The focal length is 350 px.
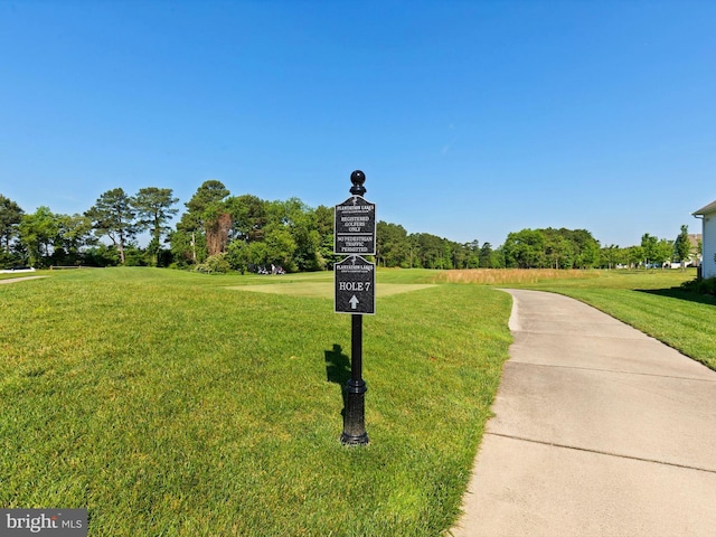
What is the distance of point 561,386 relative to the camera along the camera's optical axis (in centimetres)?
507

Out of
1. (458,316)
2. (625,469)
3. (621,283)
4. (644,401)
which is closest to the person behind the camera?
(625,469)

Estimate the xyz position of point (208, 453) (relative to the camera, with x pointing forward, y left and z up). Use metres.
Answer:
(2.85, 1.20, -1.49)

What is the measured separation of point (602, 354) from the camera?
677cm

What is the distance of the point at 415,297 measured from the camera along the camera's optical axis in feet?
48.8

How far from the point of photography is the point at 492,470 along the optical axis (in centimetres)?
303

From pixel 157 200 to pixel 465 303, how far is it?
233 ft

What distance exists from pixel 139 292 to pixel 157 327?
7.59ft

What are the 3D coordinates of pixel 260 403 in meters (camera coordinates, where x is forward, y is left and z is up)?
(3.76, 1.04, -1.43)

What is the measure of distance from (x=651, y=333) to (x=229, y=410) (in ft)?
31.2

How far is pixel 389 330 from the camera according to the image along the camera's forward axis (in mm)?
7340

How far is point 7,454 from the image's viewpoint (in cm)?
253

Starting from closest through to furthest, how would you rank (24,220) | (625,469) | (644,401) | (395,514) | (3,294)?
(395,514)
(625,469)
(644,401)
(3,294)
(24,220)

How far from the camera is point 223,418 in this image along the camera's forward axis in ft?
11.0

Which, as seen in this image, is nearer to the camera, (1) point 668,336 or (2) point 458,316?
(1) point 668,336

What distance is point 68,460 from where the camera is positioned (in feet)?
8.40

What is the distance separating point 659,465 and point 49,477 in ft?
15.5

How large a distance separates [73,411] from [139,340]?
1689 mm

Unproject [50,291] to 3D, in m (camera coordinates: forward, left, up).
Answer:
(6.57, 5.69, -0.43)

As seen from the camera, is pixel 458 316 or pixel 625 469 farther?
pixel 458 316

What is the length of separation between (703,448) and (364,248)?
371 cm

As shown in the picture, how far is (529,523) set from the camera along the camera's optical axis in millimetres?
2396

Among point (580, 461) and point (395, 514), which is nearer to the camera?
point (395, 514)
